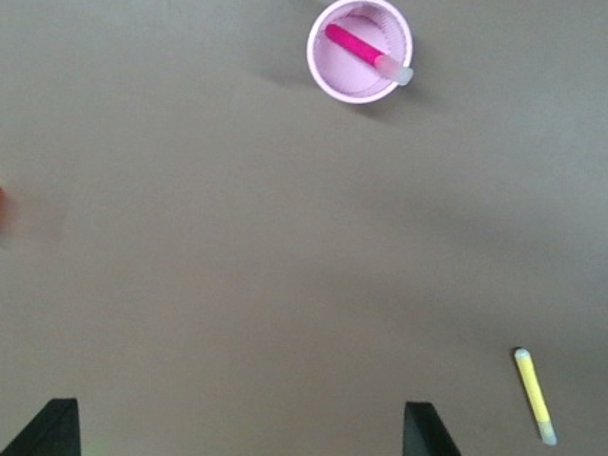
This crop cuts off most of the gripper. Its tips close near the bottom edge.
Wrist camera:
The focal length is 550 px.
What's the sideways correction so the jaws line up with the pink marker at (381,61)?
From here, 10.1 centimeters right.
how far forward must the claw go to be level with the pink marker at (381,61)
About 33.4 centimeters along the axis.
